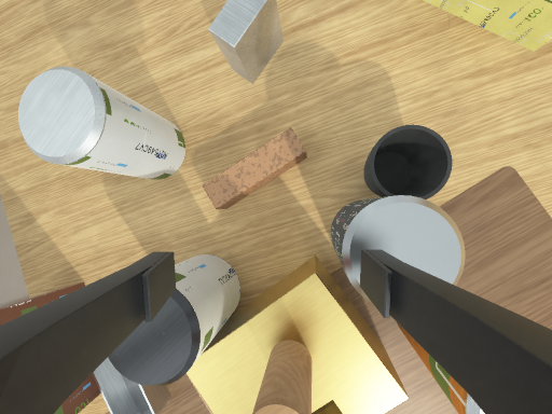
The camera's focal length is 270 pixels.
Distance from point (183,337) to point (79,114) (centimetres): 16.2 cm
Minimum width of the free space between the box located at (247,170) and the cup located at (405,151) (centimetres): 5.3 cm
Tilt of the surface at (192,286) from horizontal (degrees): 90 degrees
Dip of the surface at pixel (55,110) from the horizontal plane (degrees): 0 degrees
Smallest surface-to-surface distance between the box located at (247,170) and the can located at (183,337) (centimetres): 5.1 cm
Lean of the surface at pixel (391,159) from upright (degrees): 89 degrees
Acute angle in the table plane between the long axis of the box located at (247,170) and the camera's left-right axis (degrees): 32 degrees
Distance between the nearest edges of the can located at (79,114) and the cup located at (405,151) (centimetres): 18.0 cm
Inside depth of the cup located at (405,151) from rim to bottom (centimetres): 5.9 cm
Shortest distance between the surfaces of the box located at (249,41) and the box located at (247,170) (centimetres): 7.0 cm
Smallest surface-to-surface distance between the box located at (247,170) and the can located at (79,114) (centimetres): 4.4 cm
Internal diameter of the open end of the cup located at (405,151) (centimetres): 5.2 cm
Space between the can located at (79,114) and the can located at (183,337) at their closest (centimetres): 9.0 cm
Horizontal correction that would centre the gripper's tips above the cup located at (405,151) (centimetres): 11.1 cm
